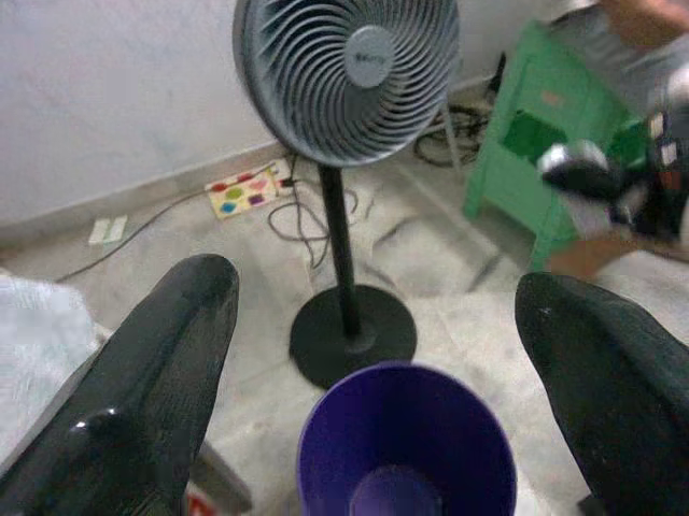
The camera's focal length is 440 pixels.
(1) What's the distance from my viewpoint to the point at [411, 492]? Answer in a sentence.
Solution: The distance between the lens and the point at [411, 492] is 76.5 cm.
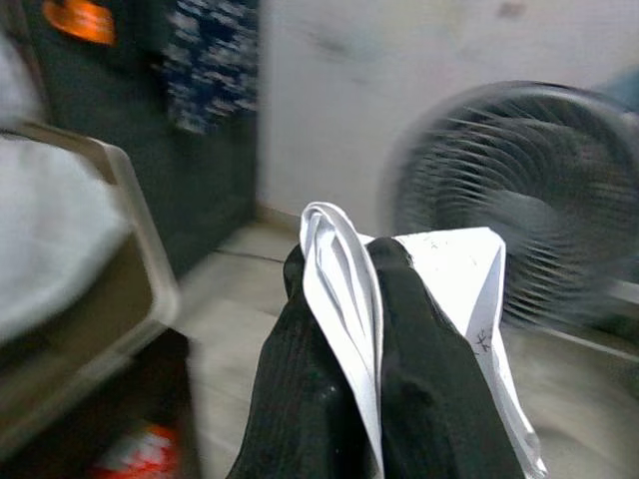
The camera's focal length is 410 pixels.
(2) What's the distance from my viewpoint to the point at [584, 178]? Answer in a sentence.
Solution: The distance between the lens and the point at [584, 178] is 37.0 cm.
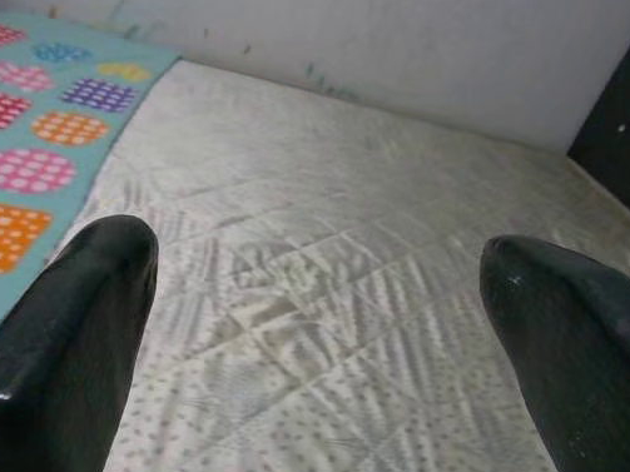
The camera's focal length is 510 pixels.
(3) What's the distance from my viewpoint to the point at [150, 279]? Answer in a sentence.
Solution: The distance between the lens and the point at [150, 279] is 9.7 cm.
